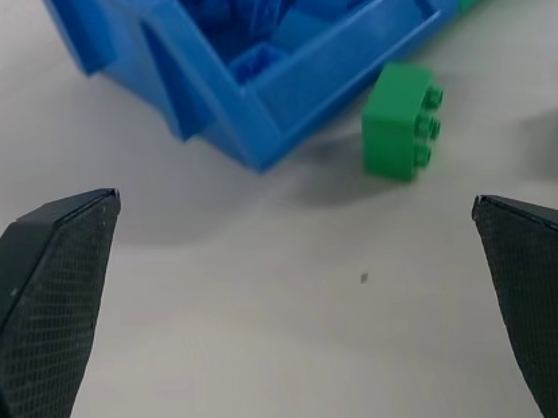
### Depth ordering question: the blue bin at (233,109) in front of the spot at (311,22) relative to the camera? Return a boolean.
true

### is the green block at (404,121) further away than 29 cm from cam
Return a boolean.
false

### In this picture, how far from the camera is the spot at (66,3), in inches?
10 in

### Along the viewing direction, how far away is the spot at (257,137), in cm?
19 cm

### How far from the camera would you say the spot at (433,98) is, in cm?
19 cm

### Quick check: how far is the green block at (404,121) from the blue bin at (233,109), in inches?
2 in

